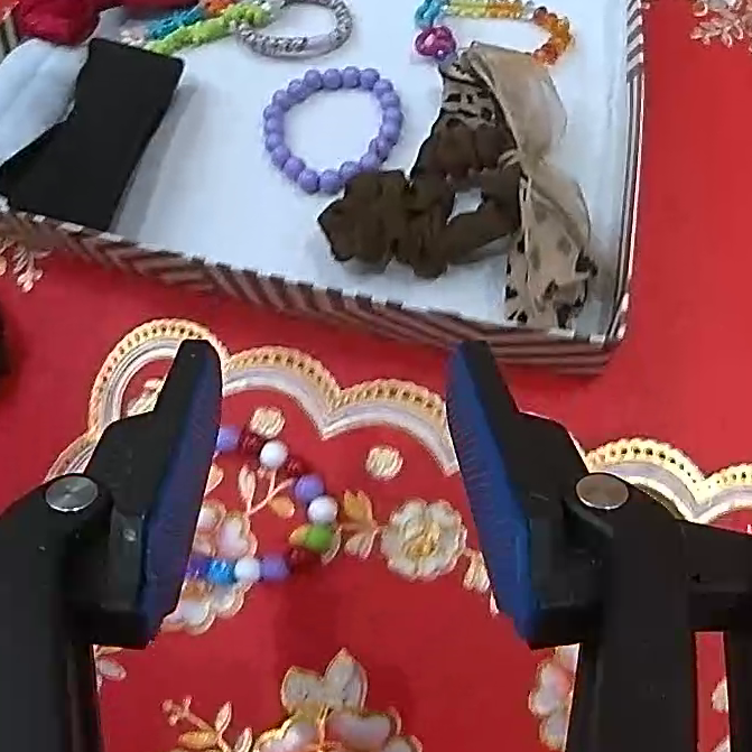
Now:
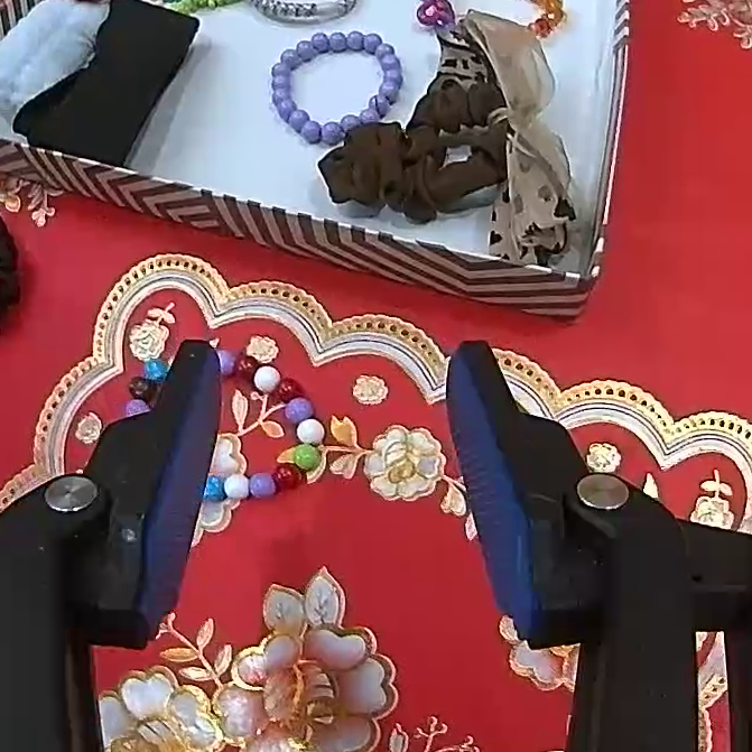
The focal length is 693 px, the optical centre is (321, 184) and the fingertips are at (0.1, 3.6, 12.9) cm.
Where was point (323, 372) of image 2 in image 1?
[333, 445]
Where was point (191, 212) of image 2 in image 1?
[183, 277]
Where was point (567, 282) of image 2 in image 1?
[591, 345]
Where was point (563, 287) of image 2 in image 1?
[586, 349]
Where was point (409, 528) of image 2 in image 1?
[431, 605]
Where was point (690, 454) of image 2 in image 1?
[722, 511]
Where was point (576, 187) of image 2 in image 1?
[595, 235]
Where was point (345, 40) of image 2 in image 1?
[340, 77]
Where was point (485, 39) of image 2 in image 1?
[491, 72]
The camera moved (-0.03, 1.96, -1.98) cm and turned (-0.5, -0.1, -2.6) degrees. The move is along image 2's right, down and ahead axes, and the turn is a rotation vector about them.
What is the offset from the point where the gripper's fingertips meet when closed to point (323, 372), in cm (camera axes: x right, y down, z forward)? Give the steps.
In image 1: (333, 445)
Lens distortion: too large to triangulate
Estimated depth: about 25.2 cm
Right of the camera: about 0.1 cm
Down from the camera: about 7.0 cm
From the fingertips = (right, down, depth) - fingertips = (0.1, 7.0, 25.2) - (0.1, 3.6, 12.9) = (0.0, 3.4, 12.3) cm
Between the fingers? no
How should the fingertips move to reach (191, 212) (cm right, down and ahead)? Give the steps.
In image 1: (183, 277)
Lens distortion: small
Without the rotation = (183, 277) rotated by (0.5, 0.1, 2.6) degrees = (180, 265)
Disparity in y = 265 - 212 = 53 px
Pixels from centre = 265 - 184 = 81 px
Depth = (focal length * move down - pixels from centre * move ahead) / disparity = (693 * 1.96 - 81 * (-1.98)) / 53 = (1358.28 - (-160.38)) / 53 = 1518.66 / 53 = 28.7 cm
Right of the camera = (x - centre x) * depth / focal length = (191 - 321) * 28.7 / 693 = -5.4 cm
Down from the camera = (y - centre y) * depth / focal length = (212 - 184) * 28.7 / 693 = 1.2 cm
From the fingertips = (right, down, depth) - fingertips = (-5.4, 1.2, 28.7) - (0.1, 3.6, 12.9) = (-5.5, -2.4, 15.8) cm
Between the fingers? no
